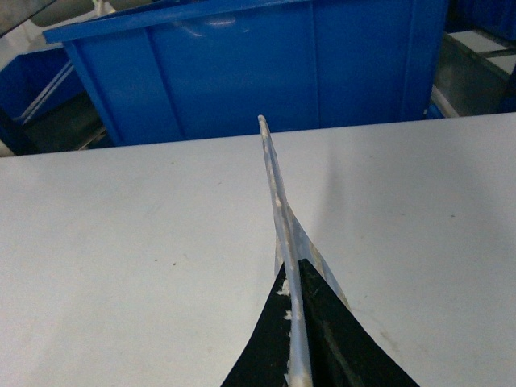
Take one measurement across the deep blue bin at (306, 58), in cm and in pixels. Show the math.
True size ≈ 42.6 cm
Endpoints: (81, 78), (438, 47)
Size in pixels = √((438 - 81)² + (78 - 47)²) = 358 px
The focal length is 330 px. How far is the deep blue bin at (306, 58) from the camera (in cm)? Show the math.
Depth = focal length × true size / size in pixels = 330 × 42.6 / 358 = 39.3 cm
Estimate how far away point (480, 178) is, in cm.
26.6
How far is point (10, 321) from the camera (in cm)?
25.2
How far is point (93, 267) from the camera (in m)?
0.275
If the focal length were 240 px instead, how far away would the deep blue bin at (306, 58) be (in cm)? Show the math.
Depth = focal length × true size / size in pixels = 240 × 42.6 / 358 = 28.6 cm
